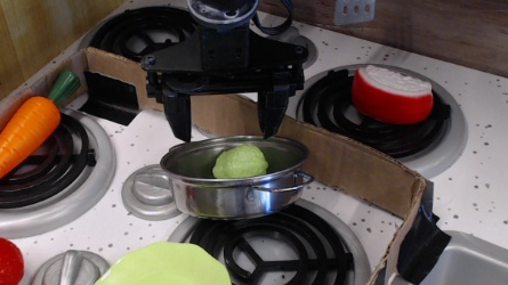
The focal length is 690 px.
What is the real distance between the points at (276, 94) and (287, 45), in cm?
3.1
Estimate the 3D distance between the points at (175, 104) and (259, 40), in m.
0.066
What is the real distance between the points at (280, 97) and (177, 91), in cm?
6.5
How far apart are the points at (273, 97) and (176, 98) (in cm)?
6.1
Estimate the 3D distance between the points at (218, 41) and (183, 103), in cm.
5.3
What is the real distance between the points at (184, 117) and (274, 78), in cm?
6.3
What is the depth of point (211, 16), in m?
0.381
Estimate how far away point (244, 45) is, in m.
0.404
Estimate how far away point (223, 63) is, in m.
0.415
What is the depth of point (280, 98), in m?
0.438
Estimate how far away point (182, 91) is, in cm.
43.5
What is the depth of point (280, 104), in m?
0.442
